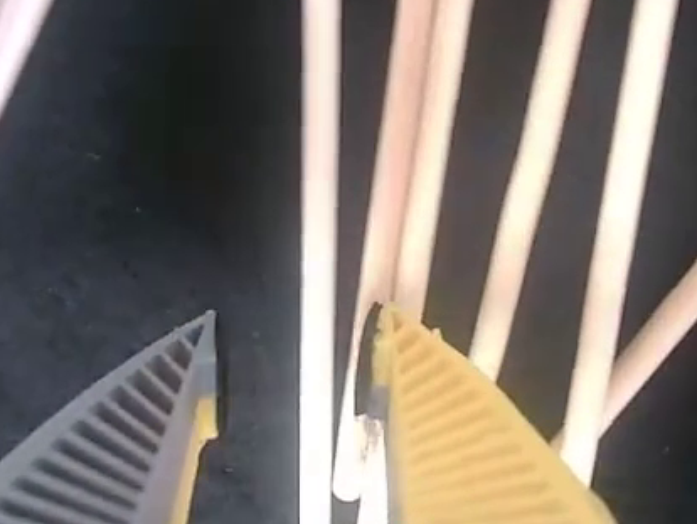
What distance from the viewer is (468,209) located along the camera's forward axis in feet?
0.436

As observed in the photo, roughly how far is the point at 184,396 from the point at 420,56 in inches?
2.66

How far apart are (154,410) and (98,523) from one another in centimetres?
2.0

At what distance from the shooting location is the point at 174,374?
110 millimetres

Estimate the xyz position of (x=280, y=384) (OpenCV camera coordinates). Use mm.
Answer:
(-13, 23, 143)

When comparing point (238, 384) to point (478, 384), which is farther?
point (238, 384)

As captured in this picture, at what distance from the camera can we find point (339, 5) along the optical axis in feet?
0.420

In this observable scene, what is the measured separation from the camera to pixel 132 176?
0.451ft

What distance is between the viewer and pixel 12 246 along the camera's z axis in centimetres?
14.3

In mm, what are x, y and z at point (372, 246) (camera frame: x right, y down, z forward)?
(4, -3, 137)

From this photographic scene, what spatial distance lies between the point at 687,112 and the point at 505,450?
0.217 ft

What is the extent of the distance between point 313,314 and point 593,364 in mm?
50

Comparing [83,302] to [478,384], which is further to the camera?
[83,302]

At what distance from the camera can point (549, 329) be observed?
137 millimetres

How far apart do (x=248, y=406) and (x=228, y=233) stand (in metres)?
0.033

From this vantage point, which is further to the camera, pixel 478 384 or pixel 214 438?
pixel 214 438

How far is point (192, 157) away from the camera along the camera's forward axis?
13.6 centimetres

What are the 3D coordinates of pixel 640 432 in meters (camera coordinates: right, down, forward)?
(0.051, 0.030, 0.139)

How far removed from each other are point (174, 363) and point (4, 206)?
5.5cm

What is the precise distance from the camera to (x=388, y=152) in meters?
0.133

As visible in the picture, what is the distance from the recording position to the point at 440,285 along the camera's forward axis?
5.37 inches
